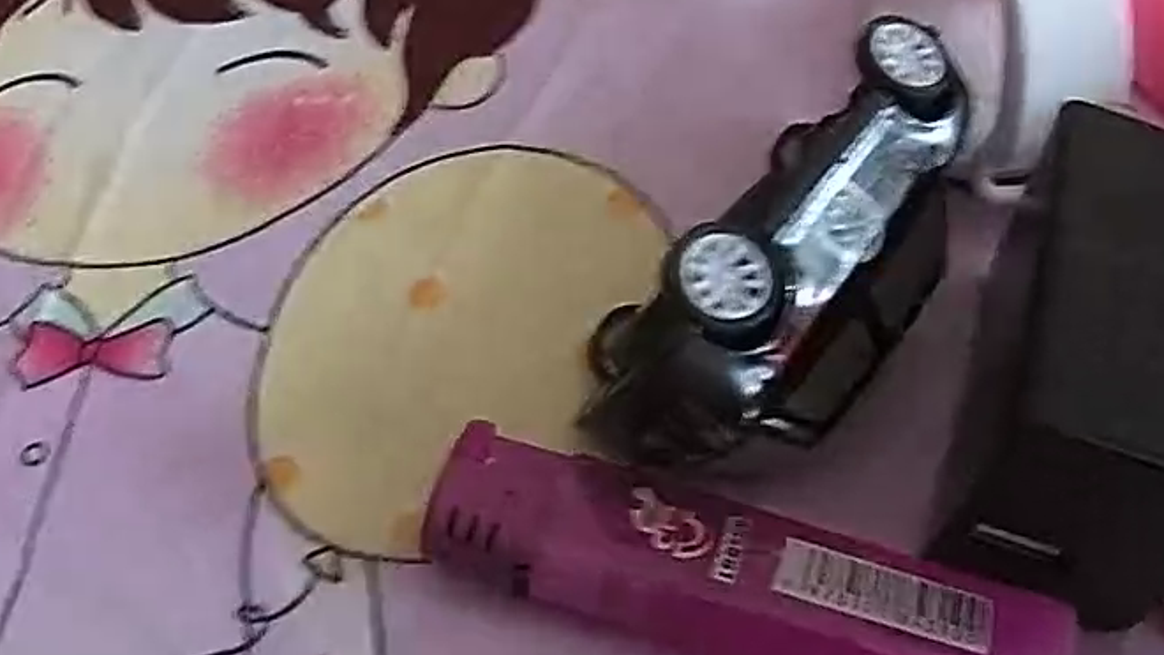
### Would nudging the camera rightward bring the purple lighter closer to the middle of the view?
Yes.

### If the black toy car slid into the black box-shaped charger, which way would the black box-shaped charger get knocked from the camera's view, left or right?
Right.

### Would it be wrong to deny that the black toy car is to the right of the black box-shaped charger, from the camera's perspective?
No.

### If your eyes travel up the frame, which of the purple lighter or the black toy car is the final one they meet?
The black toy car.

